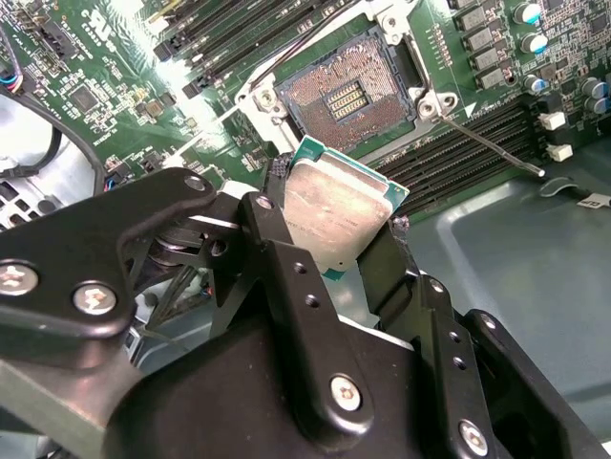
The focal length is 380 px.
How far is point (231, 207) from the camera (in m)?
0.121
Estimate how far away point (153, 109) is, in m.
0.202
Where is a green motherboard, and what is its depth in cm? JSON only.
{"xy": [106, 86], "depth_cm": 19.7}
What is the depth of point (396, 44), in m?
0.183
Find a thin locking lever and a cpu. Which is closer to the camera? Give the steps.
Thin locking lever: pixel (487, 143), depth ≈ 17.2 cm
Cpu: pixel (339, 215), depth ≈ 14.8 cm
Compare the depths: 14.8 < 17.2
Closer: cpu
